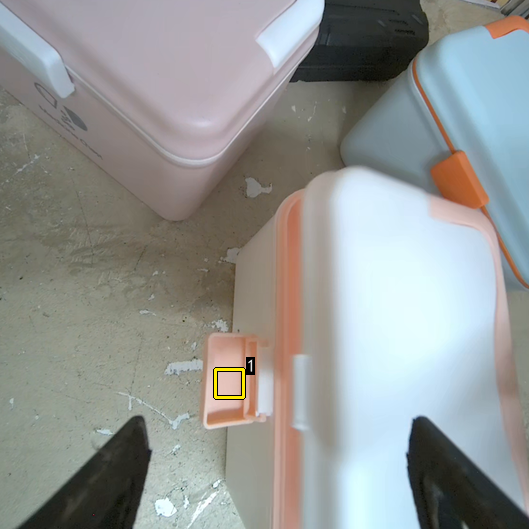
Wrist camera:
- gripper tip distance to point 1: 0.079 m
